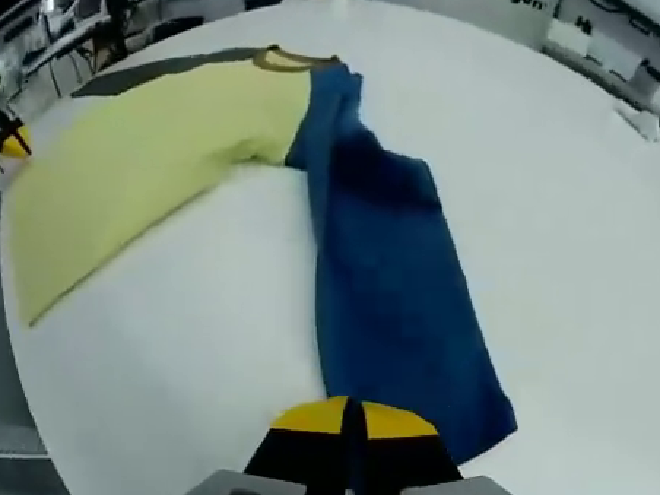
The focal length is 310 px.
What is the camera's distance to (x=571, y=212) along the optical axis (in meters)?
0.214

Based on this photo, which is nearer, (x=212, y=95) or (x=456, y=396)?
(x=456, y=396)

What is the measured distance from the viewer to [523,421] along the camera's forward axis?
0.121 m

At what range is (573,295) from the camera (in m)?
0.165

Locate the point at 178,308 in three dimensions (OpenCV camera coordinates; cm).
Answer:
(-8.9, 3.5, 16.3)

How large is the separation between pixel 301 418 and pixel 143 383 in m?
0.106

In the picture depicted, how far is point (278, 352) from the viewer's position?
15.0 centimetres

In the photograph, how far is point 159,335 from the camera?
153mm

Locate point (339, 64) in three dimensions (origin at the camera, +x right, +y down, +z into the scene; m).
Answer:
(0.009, -0.228, 0.338)

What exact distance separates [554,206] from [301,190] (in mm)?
215

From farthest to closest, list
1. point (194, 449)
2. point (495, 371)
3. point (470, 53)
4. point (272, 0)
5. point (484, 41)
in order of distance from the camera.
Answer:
point (272, 0), point (484, 41), point (470, 53), point (495, 371), point (194, 449)

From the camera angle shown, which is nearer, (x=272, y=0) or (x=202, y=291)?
(x=202, y=291)

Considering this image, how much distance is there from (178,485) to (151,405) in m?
0.045

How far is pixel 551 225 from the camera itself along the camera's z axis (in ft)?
0.668

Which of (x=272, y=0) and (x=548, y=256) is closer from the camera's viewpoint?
(x=548, y=256)

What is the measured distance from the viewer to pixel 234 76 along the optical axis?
345 mm

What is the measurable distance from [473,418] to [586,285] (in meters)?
0.142

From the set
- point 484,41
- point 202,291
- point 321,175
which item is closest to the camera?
point 202,291

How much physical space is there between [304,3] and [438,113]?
805 millimetres

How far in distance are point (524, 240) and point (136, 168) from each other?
330 mm

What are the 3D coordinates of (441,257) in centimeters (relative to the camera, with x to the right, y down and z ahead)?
(6.8, 0.6, 18.0)

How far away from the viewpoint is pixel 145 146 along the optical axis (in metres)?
0.258

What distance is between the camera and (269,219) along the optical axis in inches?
8.00
